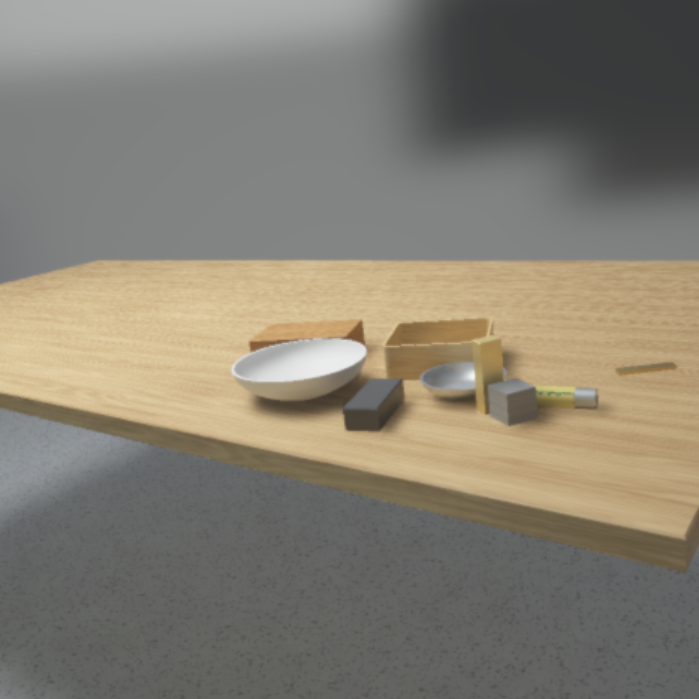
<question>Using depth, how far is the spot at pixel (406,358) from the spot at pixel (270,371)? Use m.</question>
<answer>0.18</answer>
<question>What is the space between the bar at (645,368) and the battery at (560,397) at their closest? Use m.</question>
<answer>0.09</answer>
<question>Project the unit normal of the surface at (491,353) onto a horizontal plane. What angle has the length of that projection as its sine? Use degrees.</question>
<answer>90</answer>
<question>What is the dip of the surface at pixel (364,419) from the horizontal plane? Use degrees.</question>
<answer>90</answer>
